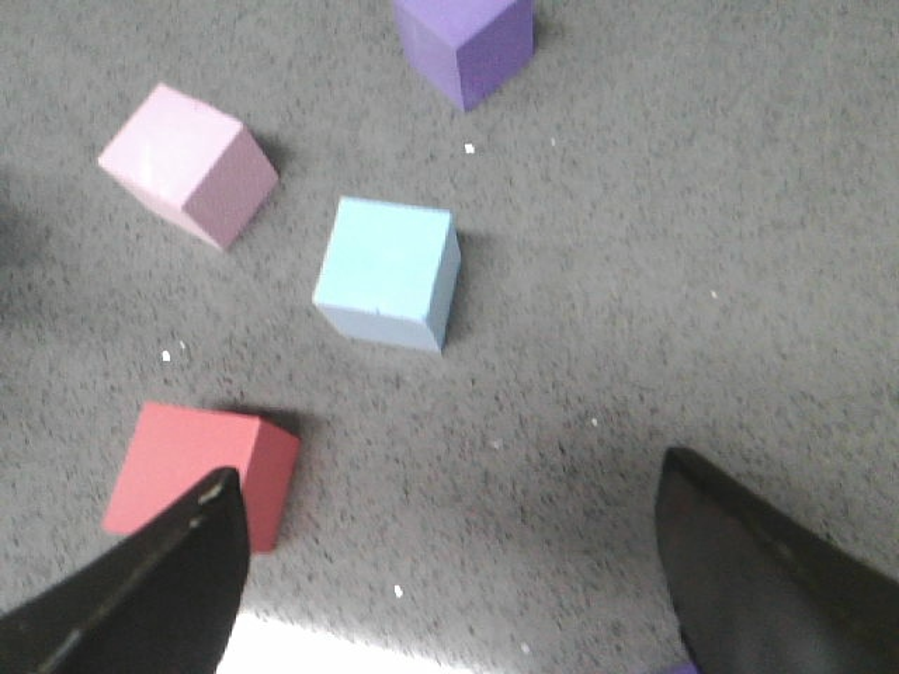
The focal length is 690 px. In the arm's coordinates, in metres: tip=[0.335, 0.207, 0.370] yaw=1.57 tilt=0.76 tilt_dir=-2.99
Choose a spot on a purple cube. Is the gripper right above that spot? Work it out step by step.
Purple cube: at (467, 45)
Going straight down, the gripper lands at: (534, 572)
Offset right in the image: about -0.016 m
Offset up in the image: about 0.275 m
Image right, in the arm's axes = (cos(yaw), sin(yaw)) = (cos(1.57), sin(1.57)) = (0.001, 1.000)
Image up, in the arm's axes = (-sin(yaw), cos(yaw)) = (-1.000, 0.001)
Move = offset right * image right + offset up * image up = -0.016 * (0.001, 1.000) + 0.275 * (-1.000, 0.001) = (-0.275, -0.016) m
Goal = tip + move = (0.335, 0.207) + (-0.275, -0.016) = (0.060, 0.191) m
Distance to move = sqrt((-0.275)^2 + (-0.016)^2) = 0.275 m
Lined up (within 0.02 m)? 0.275 >= 0.02, so no
